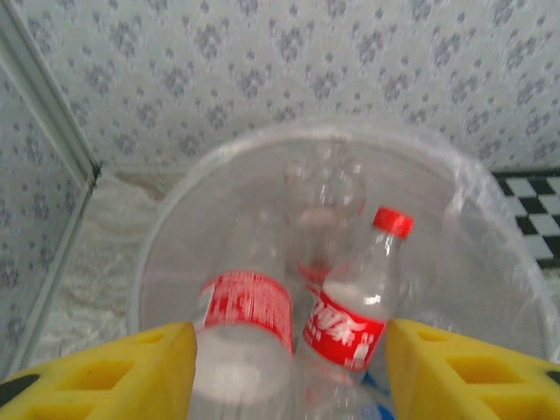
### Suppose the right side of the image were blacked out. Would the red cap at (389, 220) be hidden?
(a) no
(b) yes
b

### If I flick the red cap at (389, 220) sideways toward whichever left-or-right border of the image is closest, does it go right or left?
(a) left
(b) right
b

